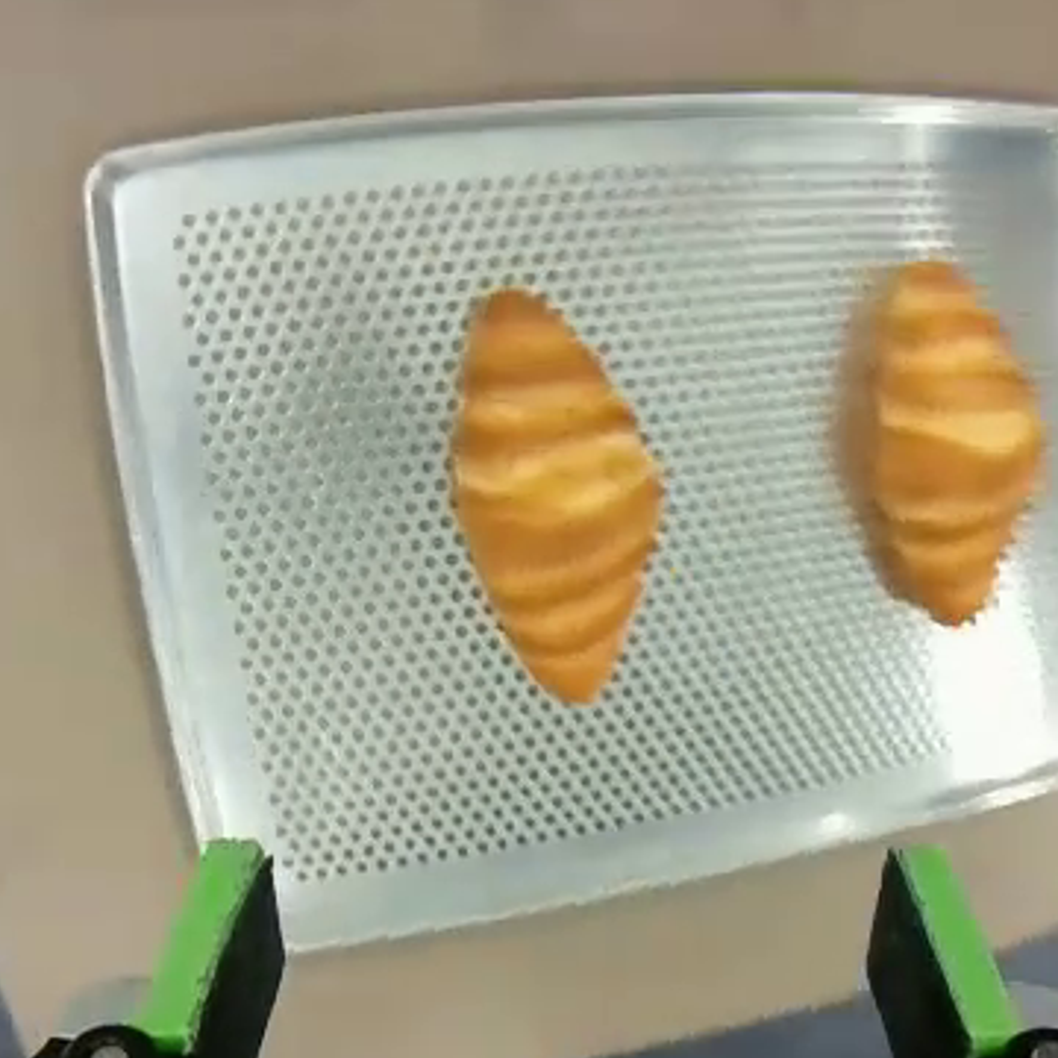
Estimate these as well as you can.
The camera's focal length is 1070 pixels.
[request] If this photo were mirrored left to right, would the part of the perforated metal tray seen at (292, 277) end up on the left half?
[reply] no
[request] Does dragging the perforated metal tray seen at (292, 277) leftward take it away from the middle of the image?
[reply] yes
